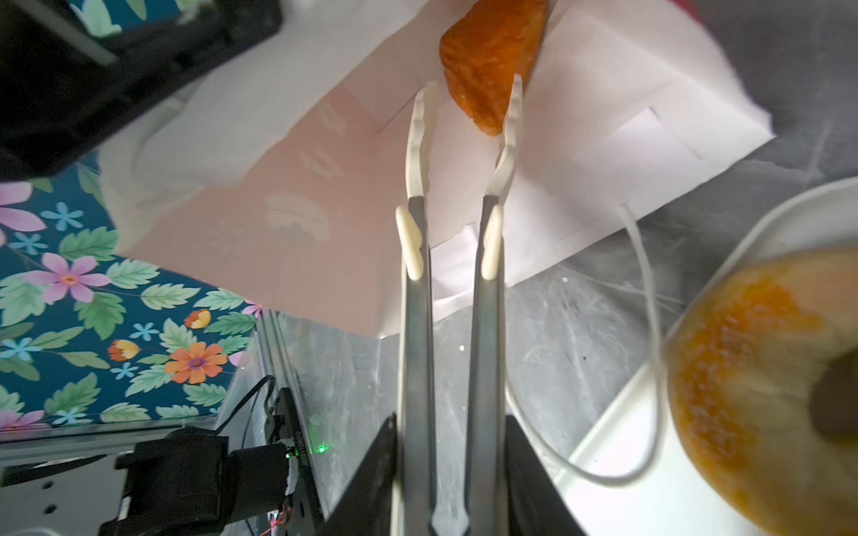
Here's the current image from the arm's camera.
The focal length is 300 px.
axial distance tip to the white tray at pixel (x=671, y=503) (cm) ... 1.1
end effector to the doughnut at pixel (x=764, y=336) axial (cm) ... 1.7
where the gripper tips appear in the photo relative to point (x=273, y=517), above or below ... above
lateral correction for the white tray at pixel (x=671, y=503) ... right
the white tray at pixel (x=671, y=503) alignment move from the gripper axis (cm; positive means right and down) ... [10.0, 6.4]
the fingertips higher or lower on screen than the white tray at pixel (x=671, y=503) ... higher
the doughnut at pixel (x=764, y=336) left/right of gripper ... right
